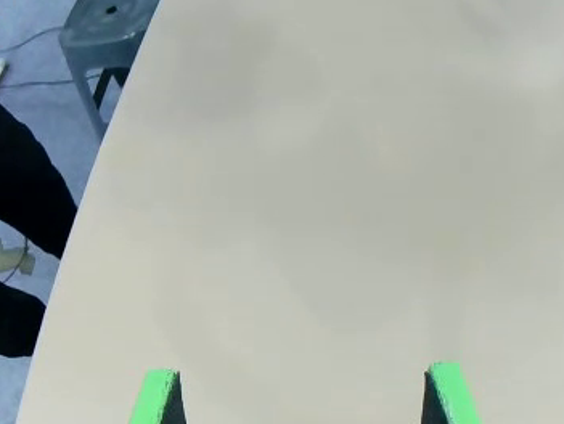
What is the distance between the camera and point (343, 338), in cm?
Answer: 40.6cm
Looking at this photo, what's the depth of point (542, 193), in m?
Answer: 0.440m
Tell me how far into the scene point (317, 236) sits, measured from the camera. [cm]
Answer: 45.1cm
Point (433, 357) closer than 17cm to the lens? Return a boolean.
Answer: false
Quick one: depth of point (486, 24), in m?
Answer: 0.545m
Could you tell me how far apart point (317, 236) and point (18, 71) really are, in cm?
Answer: 194.8cm
